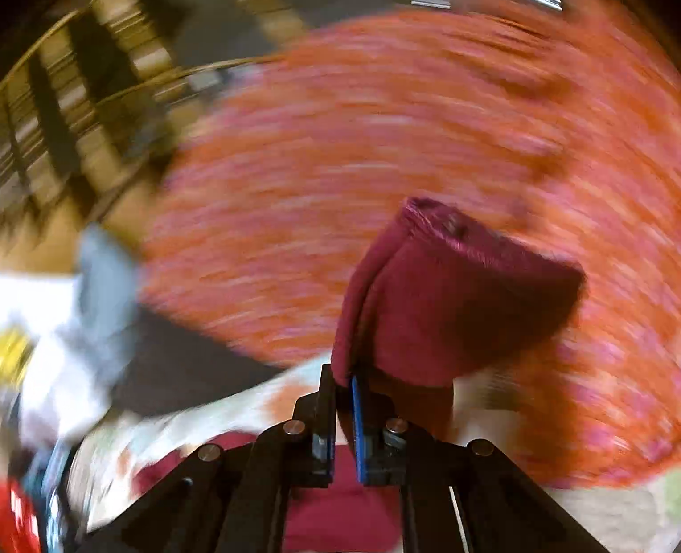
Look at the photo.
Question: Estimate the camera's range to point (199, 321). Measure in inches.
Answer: 15.7

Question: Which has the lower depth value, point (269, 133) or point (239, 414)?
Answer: point (269, 133)

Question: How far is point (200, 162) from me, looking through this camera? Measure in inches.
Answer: 11.3

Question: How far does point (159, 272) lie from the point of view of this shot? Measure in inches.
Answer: 14.1

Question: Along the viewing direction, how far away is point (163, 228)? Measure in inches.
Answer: 12.8

